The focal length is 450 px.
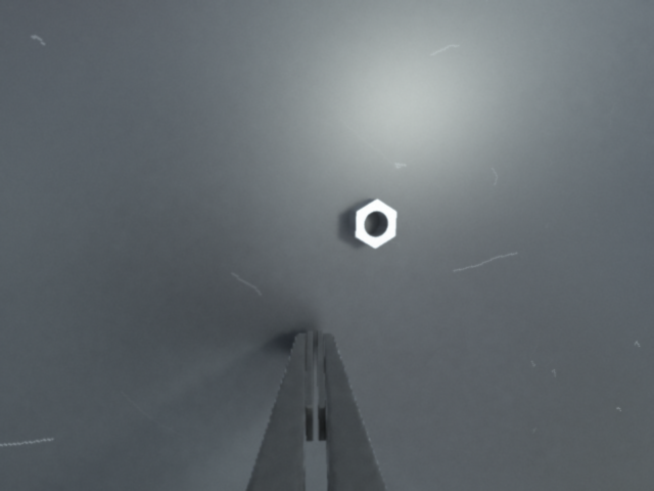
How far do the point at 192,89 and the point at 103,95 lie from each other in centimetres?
1.7

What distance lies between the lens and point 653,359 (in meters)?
0.14

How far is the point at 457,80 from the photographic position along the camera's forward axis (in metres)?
0.11

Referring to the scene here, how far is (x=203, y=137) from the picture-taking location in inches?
3.73

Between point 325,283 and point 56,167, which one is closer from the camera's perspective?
point 56,167

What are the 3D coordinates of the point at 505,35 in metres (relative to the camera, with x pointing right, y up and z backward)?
(0.044, 0.052, -0.112)

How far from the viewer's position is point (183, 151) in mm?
94

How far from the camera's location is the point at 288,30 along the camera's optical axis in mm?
96

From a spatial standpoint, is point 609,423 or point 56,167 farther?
point 609,423

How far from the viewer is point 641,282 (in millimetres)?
139

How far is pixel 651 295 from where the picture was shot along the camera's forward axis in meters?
0.14

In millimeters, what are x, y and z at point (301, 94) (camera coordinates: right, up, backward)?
(-5, 33, -99)

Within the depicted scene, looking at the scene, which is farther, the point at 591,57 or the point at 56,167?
the point at 591,57

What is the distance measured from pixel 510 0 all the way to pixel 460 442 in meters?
0.12

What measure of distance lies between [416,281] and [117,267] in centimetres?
7.0

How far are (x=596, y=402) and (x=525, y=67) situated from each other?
0.10m

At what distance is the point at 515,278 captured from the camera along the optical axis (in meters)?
0.12
